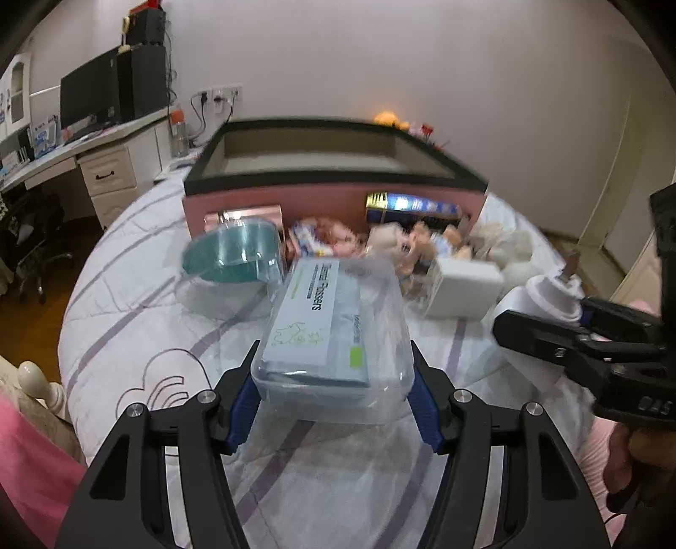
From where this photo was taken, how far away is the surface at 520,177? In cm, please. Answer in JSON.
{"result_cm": 150}
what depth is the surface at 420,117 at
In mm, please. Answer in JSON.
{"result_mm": 1218}
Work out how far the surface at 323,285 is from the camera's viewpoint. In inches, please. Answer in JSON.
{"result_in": 5}
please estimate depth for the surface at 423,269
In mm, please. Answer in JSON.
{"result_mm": 171}
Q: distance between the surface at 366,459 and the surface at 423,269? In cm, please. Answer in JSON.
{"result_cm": 12}
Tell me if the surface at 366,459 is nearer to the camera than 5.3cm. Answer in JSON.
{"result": false}
